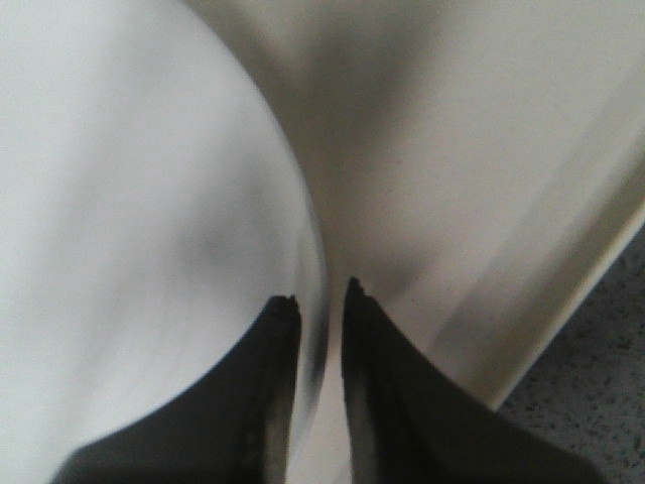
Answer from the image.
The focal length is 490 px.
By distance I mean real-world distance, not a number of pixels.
1. dist point (16,53) to point (616,114)?
Approximately 0.165m
2. From the camera's viewpoint, is point (360,454) closer in than point (16,53)?
Yes
3. What distance separates point (595,62) from the camera?
Approximately 0.124m
4. Is point (4,342) set back farther from the camera than point (429,213)?
Yes
5. From the camera, how far is point (197,177)?
Approximately 0.143m
6. Tell me the distance from the viewpoint to point (616,114).
Approximately 0.124m
